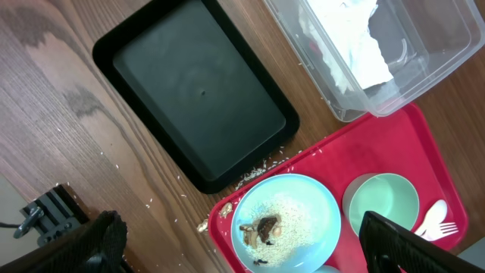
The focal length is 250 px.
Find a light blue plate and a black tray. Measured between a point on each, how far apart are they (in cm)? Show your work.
Light blue plate: at (300, 186), depth: about 41.7 cm
Black tray: at (179, 64), depth: about 38.9 cm
Gap across the image: about 28.2 cm
Depth gap = 41.7 - 38.9 = 2.8 cm
Straight-line distance = sqrt(gap across the image^2 + depth gap^2) = sqrt(28.2^2 + 2.8^2) = 28.3 cm
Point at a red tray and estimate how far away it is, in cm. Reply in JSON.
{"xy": [384, 144], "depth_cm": 43.3}
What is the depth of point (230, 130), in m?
0.406
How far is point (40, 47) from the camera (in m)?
0.368
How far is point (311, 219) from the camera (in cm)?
42.7
